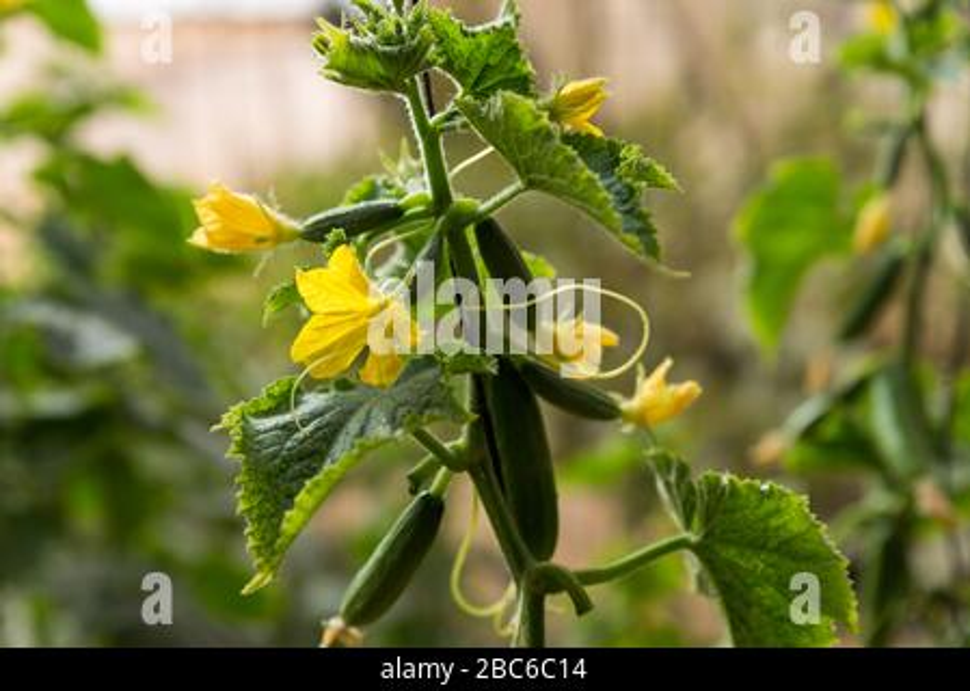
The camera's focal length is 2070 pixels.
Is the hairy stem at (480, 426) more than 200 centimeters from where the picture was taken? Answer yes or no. no
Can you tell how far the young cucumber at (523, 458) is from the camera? That's 82.0 centimeters.
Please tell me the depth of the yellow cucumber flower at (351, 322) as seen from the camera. 77.9 centimeters from the camera.
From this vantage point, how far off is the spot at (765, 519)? About 84.2 centimeters.
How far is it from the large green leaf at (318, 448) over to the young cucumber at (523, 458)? It's about 9.0 centimeters.
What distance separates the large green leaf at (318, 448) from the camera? It's roughly 77.6 centimeters from the lens.
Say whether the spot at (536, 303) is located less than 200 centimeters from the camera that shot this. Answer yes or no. yes
